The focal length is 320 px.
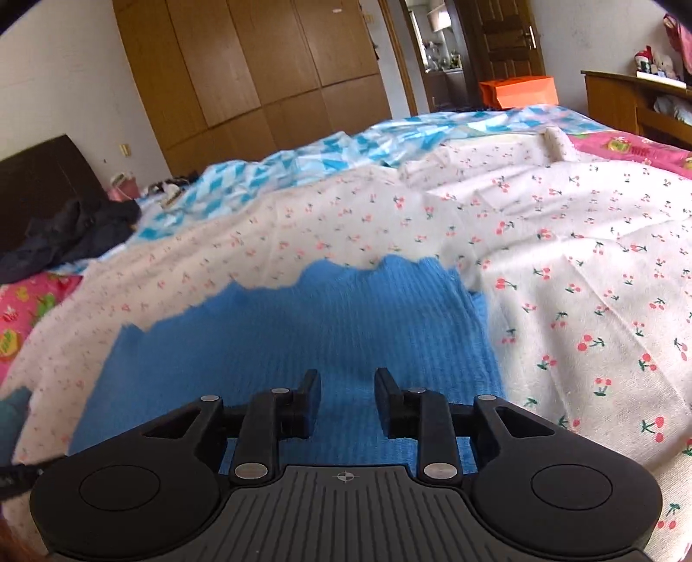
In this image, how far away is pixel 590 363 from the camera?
14.9cm

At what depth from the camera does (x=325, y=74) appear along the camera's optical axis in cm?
175.8

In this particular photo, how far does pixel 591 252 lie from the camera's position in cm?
20.9

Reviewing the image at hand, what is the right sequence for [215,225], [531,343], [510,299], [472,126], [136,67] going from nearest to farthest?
1. [531,343]
2. [510,299]
3. [215,225]
4. [472,126]
5. [136,67]

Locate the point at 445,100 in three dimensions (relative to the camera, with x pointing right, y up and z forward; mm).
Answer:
(1438, 2900, 3906)

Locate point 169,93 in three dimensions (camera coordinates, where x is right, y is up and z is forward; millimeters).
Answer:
(-1252, 1455, 1677)

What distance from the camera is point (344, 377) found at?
196 mm

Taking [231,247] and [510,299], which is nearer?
[510,299]

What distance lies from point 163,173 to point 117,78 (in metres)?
0.85

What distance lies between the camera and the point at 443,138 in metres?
0.55

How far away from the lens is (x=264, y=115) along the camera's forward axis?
1880mm

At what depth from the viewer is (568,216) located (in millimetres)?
260

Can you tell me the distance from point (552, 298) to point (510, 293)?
0.03 meters

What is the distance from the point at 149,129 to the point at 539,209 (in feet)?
8.19

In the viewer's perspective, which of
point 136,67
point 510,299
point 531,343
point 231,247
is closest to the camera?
point 531,343

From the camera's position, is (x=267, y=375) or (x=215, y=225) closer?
(x=267, y=375)

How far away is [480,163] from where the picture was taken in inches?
18.65

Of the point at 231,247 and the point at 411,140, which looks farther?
the point at 411,140

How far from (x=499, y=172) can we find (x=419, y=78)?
382.7 cm

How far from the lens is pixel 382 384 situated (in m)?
0.11

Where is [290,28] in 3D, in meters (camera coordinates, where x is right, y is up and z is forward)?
(-0.366, 1.774, 1.533)

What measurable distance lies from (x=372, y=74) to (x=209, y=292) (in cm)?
209.7

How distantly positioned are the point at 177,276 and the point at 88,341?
0.17 m
